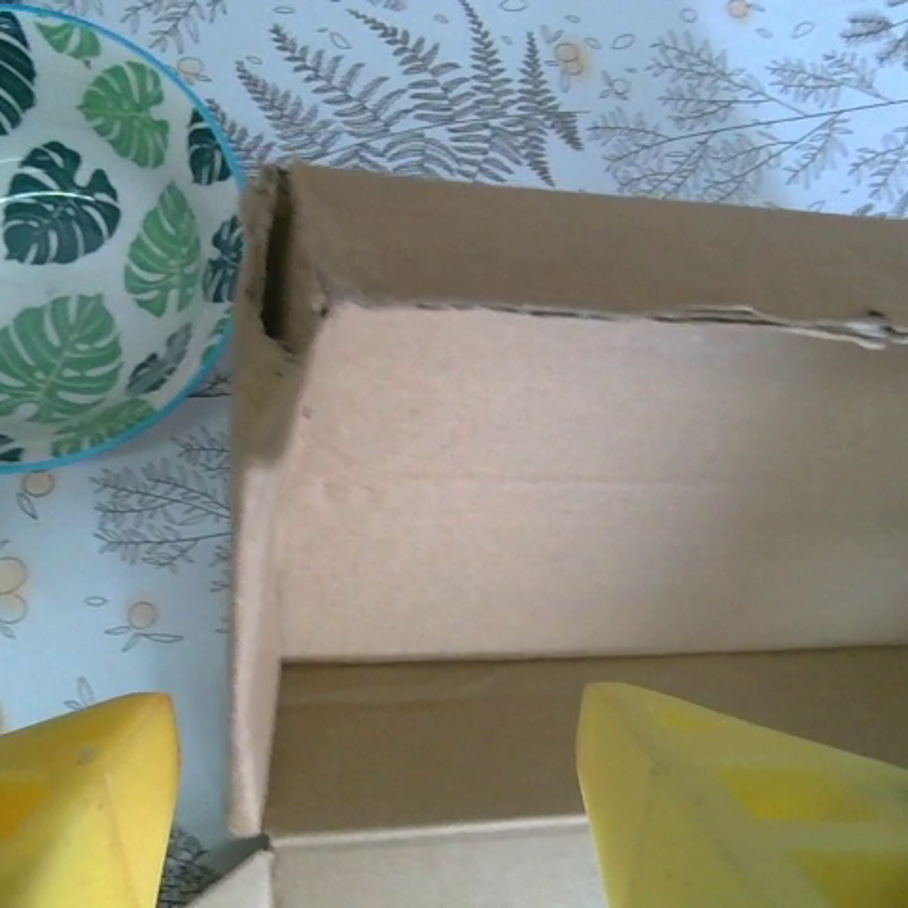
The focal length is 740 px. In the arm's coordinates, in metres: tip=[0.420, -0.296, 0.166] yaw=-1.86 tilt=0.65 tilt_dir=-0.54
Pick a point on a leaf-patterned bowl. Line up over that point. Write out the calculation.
Leaf-patterned bowl: pixel (0, 237)
Where the gripper would land: (291, 643)
Gap right in the image ≈ -0.091 m
Gap up in the image ≈ 0.124 m
Image right, in the arm's axes = (cos(yaw), sin(yaw)) = (cos(-1.86), sin(-1.86)) = (-0.285, -0.958)
Image up, in the arm's axes = (-sin(yaw), cos(yaw)) = (0.958, -0.285)
Move = gap right · image right + gap up · image up = -0.091 · (-0.285, -0.958) + 0.124 · (0.958, -0.285) = (0.145, 0.052) m
Goal = tip + move = (0.420, -0.296) + (0.145, 0.052) = (0.565, -0.244) m
Distance to move = √(0.145² + 0.052²) = 0.154 m
Lined up before the move (within 0.02 m)? 0.154 ≥ 0.02, so no
